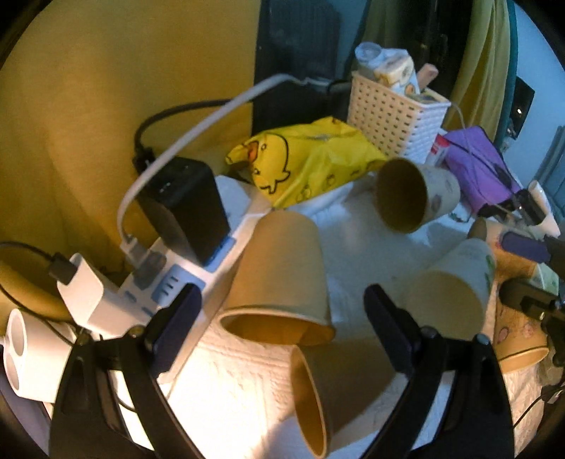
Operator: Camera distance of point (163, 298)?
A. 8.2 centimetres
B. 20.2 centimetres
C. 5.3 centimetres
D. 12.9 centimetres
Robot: D.
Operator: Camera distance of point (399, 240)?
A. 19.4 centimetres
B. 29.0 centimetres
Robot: A.
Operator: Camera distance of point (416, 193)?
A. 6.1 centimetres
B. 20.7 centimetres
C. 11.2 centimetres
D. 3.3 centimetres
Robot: B.
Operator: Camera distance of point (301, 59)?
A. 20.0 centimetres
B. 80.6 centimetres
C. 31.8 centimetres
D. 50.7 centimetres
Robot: A.
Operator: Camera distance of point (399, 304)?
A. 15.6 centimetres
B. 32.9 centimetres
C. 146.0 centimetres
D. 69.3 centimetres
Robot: A.
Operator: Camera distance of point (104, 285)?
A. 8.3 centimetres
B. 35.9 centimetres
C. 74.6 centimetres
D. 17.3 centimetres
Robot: A.
